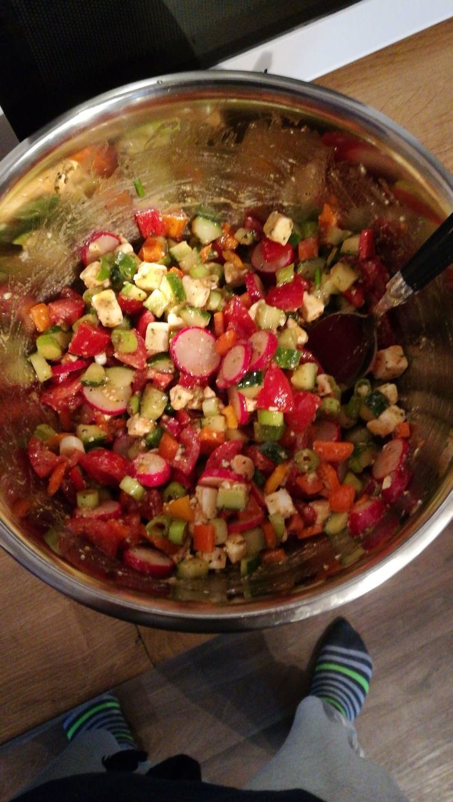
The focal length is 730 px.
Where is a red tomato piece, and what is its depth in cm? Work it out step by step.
Pixel: (105, 466)
Edges: (80, 458), (126, 472)
Size in pixels = √((126 − 80)² + (472 − 458)²) = 48 px
True size ≈ 2.6 cm
Distance = focal length × true size ÷ size in pixels = 730 × 2.6 ÷ 48 = 39.5 cm
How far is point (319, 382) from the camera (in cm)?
40.6
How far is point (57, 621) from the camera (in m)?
0.416
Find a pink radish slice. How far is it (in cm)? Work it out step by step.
Pixel: (195, 351)
Edges: (178, 331), (212, 373)
Size in pixels = √((212 − 178)² + (373 − 331)²) = 54 px
True size ≈ 3.0 cm
Distance = focal length × true size ÷ size in pixels = 730 × 3.0 ÷ 54 = 40.6 cm
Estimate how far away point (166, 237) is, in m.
0.430
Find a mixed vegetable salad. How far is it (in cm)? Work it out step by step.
Pixel: (217, 397)
Edges: (137, 185), (259, 570)
Size in pixels = √((259 − 137)² + (570 − 185)²) = 404 px
True size ≈ 22.4 cm
Distance = focal length × true size ÷ size in pixels = 730 × 22.4 ÷ 404 = 40.5 cm
